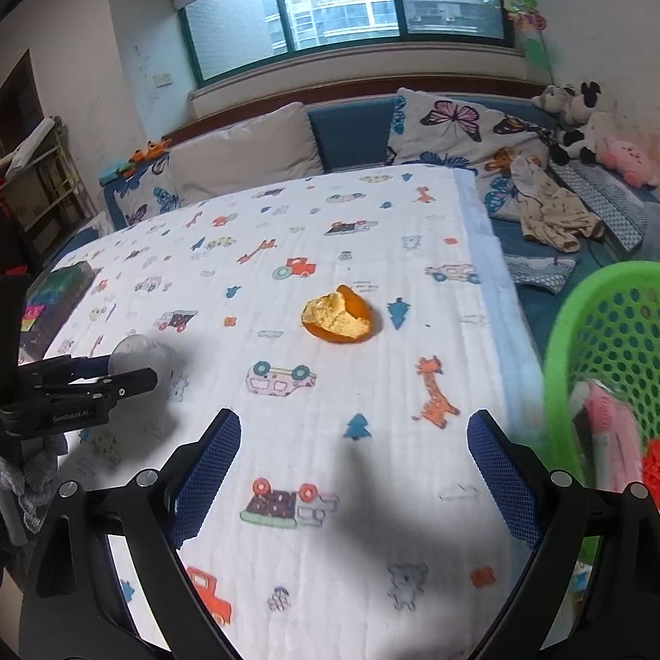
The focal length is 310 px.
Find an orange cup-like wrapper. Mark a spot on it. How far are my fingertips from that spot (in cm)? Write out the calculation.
Where the fingertips would meet: pixel (357, 413), depth ≈ 12.9 cm
Orange cup-like wrapper: pixel (338, 317), depth ≈ 22.2 cm
Ahead = object depth − fingertip depth = 22.2 − 12.9 = 9.3 cm
Right of the fingertips ≈ -1.2 cm
Down from the fingertips ≈ -4.4 cm
Distance = √(ahead² + right² + down²) = √(9.3² + (-1.2)² + (-4.4)²) = 10.4 cm
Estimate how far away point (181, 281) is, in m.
0.332
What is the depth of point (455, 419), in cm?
17.5
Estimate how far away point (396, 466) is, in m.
0.162
